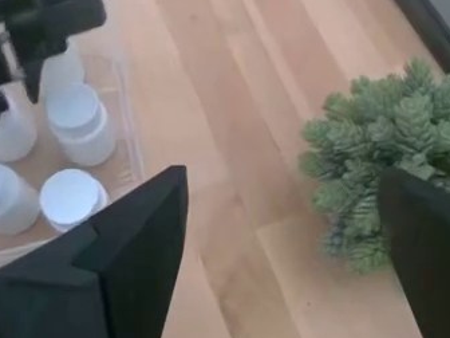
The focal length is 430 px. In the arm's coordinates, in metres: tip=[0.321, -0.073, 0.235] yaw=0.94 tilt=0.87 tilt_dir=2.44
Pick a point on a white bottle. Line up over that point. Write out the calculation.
White bottle: at (78, 118)
Going straight down, the gripper lands at: (228, 306)
Gap right in the picture ≈ -0.112 m
Gap up in the picture ≈ 0.113 m
Picture right, in the arm's axes = (cos(yaw), sin(yaw)) = (cos(0.94), sin(0.94)) = (0.590, 0.808)
Picture up, in the arm's axes = (-sin(yaw), cos(yaw)) = (-0.808, 0.590)
Move = gap right × picture right + gap up × picture up = -0.112 × (0.590, 0.808) + 0.113 × (-0.808, 0.590) = (-0.157, -0.024) m
Goal = tip + move = (0.321, -0.073) + (-0.157, -0.024) = (0.164, -0.097) m
Length of the move = √((-0.157)² + (-0.024)²) = 0.159 m
Lined up before the move (within 0.02 m)? 0.159 ≥ 0.02, so no
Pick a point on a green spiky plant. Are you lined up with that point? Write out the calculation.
Green spiky plant: at (406, 124)
Going straight down, the gripper lands at: (228, 306)
Gap right in the picture ≈ 0.093 m
Gap up in the picture ≈ 0.081 m
Picture right, in the arm's axes = (cos(yaw), sin(yaw)) = (cos(0.94), sin(0.94)) = (0.590, 0.808)
Picture up, in the arm's axes = (-sin(yaw), cos(yaw)) = (-0.808, 0.590)
Move = gap right × picture right + gap up × picture up = 0.093 × (0.590, 0.808) + 0.081 × (-0.808, 0.590) = (-0.011, 0.123) m
Goal = tip + move = (0.321, -0.073) + (-0.011, 0.123) = (0.310, 0.050) m
Length of the move = √((-0.011)² + 0.123²) = 0.123 m
Lined up (within 0.02 m)? 0.123 ≥ 0.02, so no
